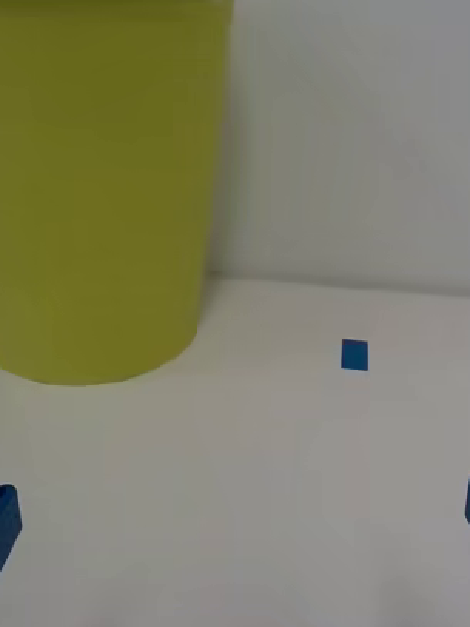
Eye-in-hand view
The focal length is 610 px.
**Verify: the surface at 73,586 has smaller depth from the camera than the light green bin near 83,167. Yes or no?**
yes

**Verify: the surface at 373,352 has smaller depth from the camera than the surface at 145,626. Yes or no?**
no

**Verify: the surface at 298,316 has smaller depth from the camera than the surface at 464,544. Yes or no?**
no

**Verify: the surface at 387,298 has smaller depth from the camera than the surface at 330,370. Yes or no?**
no

